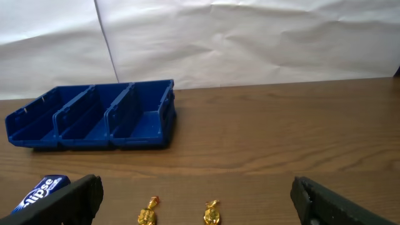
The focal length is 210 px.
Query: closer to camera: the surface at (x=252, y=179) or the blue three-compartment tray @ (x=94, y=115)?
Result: the surface at (x=252, y=179)
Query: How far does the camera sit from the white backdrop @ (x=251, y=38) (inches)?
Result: approximately 20.7 in
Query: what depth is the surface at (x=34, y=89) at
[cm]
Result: approximately 64.3 cm
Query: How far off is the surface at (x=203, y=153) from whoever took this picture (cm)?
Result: approximately 37.0 cm
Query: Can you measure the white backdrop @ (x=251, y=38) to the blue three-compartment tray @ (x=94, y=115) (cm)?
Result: approximately 43.0 cm
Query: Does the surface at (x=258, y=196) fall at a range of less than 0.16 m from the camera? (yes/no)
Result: no
